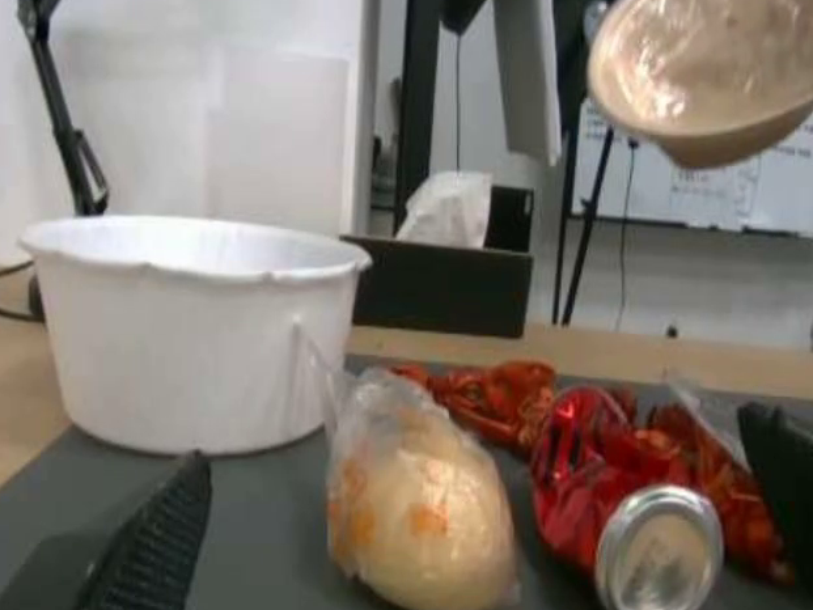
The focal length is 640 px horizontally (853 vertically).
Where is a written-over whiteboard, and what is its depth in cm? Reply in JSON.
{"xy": [804, 187], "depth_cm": 257.3}
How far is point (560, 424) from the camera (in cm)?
35.2
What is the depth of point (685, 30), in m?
0.477
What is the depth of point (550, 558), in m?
0.315
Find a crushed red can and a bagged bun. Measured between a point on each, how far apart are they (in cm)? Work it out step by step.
Crushed red can: pixel (621, 512), depth ≈ 25.4 cm
Bagged bun: pixel (415, 492), depth ≈ 25.7 cm
Difference in the image plane ≈ 8.2 cm
Depth difference = 25.7 − 25.4 = 0.3 cm
Straight-line distance = √(difference in the image plane² + depth difference²) = √(8.2² + 0.3²) = 8.2 cm
